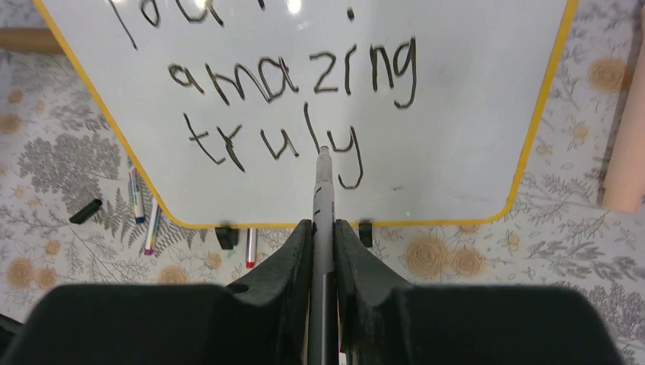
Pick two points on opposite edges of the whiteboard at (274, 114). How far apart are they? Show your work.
Actual size ≈ 34.7 cm
Edges: (106, 114), (540, 114)
Size in the image = 540 - 106 = 434 px
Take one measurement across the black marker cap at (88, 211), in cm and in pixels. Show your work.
Actual size ≈ 4.2 cm
Edges: (73, 223), (101, 201)
Size in the image = √((101 - 73)² + (223 - 201)²) = 36 px
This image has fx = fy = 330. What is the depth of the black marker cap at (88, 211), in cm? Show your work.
Distance = focal length · actual size / size in the image = 330 · 4.2 / 36 = 38.5 cm
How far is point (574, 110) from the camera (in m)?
0.34
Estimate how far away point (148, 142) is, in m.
0.29
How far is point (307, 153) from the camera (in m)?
0.28
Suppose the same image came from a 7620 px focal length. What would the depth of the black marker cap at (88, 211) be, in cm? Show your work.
Distance = focal length · actual size / size in the image = 7620 · 4.2 / 36 = 889.0 cm
